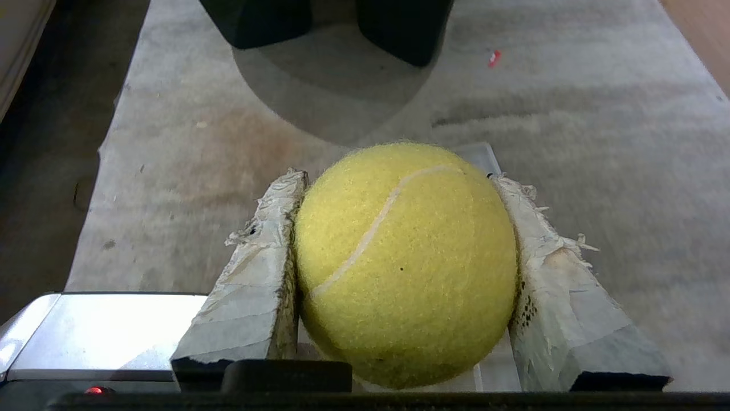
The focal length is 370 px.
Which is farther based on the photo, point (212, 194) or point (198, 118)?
point (198, 118)

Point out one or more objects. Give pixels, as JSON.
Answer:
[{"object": "yellow-green tennis ball", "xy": [404, 263]}]

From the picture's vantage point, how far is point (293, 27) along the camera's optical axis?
1020mm

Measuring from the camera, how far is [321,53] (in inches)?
40.00

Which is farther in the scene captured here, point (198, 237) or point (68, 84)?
point (68, 84)

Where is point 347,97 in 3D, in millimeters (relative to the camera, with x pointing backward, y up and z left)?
(-939, 283, 46)

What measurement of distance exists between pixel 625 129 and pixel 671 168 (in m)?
0.128

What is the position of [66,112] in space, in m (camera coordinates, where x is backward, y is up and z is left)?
(-0.964, 0.255, 0.793)

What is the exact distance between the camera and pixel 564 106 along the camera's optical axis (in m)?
0.896

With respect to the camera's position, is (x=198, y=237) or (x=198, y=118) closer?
(x=198, y=237)

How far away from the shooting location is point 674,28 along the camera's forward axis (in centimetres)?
100.4

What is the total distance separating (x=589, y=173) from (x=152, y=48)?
121.2 centimetres

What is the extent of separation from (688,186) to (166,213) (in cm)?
115.0

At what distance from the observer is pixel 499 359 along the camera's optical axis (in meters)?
0.651

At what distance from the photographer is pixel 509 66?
3.163 ft

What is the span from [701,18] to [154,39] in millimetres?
1573

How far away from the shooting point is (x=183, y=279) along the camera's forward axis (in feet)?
2.460

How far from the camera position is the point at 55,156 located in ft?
2.957
